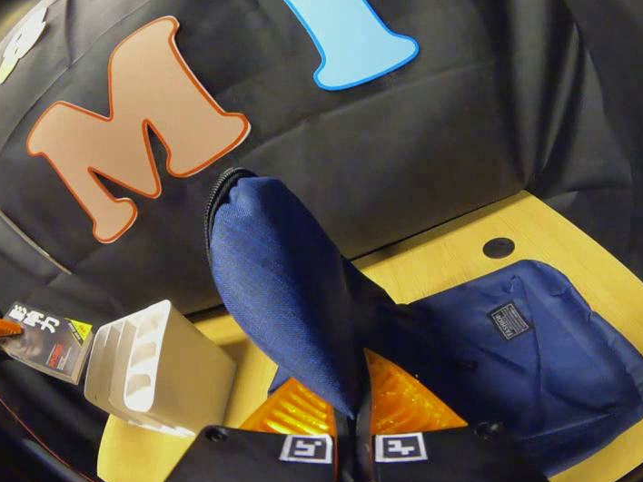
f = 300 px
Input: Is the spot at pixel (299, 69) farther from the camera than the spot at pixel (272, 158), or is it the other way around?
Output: spot at pixel (272, 158)
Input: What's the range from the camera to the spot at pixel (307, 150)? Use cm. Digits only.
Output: 39.8
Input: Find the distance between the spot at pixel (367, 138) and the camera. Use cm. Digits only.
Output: 38.8
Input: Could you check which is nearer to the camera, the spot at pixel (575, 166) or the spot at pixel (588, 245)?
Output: spot at pixel (588, 245)
